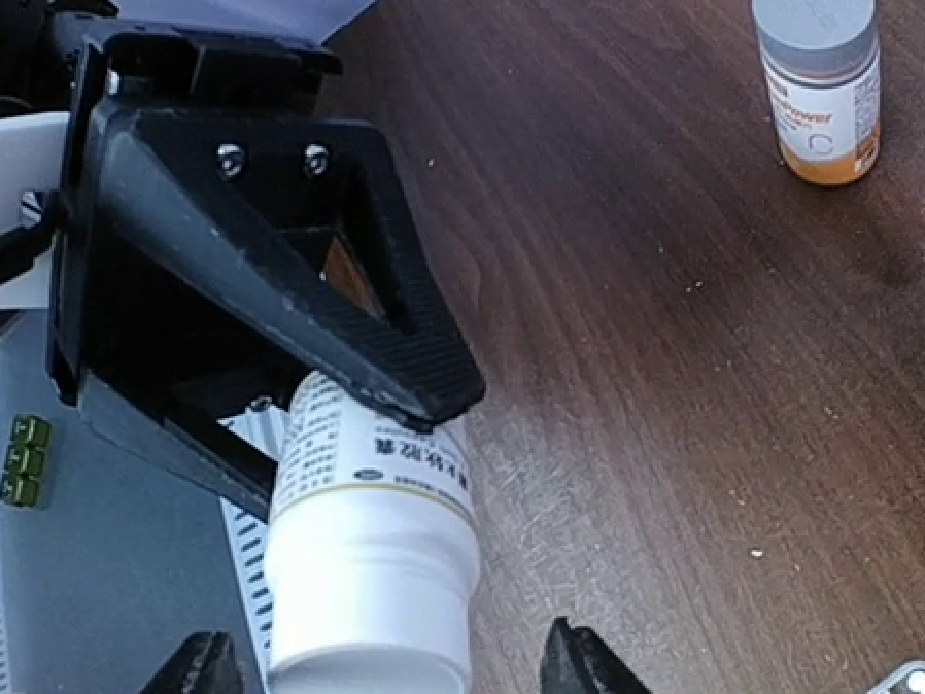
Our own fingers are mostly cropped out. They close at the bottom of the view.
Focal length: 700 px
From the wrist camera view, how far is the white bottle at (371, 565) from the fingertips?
That's about 0.019 metres.

